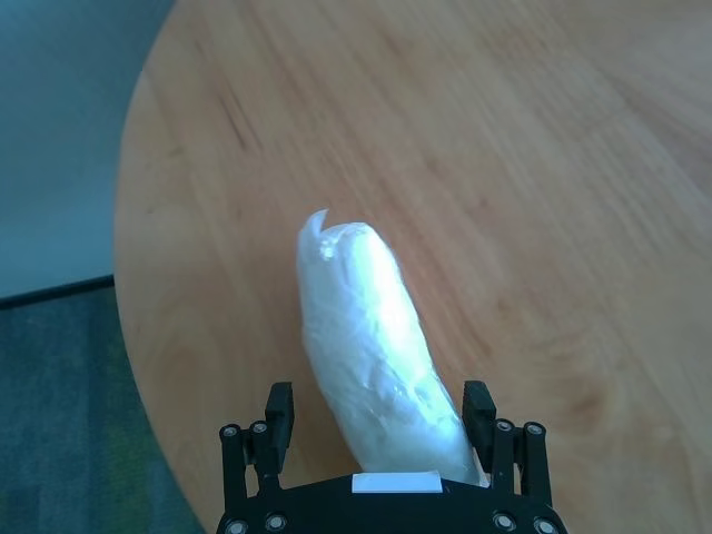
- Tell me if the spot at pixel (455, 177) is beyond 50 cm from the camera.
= no
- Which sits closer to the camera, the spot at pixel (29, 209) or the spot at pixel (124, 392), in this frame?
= spot at pixel (29, 209)
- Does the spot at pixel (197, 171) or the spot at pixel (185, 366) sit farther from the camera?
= spot at pixel (197, 171)
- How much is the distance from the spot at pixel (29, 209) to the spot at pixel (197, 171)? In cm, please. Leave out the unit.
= 60.0
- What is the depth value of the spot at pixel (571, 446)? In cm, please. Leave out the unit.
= 18.2
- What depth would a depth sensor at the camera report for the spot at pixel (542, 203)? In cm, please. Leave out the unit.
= 21.6
